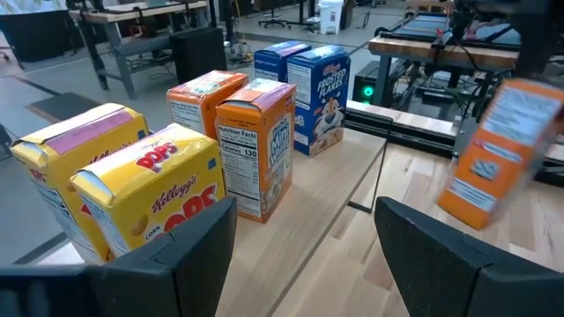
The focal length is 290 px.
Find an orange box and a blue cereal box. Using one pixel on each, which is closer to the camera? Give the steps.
Orange box: at (195, 98), depth ≈ 24.1 cm
Blue cereal box: at (320, 66), depth ≈ 31.7 cm
Compare the depths: 24.1 < 31.7
Closer: orange box
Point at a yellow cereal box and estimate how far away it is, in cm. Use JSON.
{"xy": [153, 184], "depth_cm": 15.3}
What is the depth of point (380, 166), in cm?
59.1
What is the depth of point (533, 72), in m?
0.235
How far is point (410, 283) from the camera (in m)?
0.083
